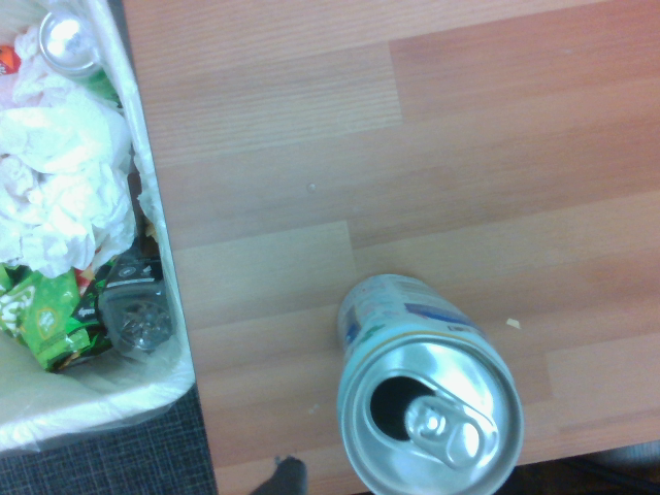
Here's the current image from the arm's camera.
What's the camera's distance to point (x=275, y=36) in cm? Reply in plain English. 33.0cm or so.
What's the 3D distance point (x=276, y=320) to the can at (x=429, y=397) in cm? Reply in plain English. (Use "None" if it's out of view.) approx 15.6cm
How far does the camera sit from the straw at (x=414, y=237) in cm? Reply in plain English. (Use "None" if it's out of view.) None
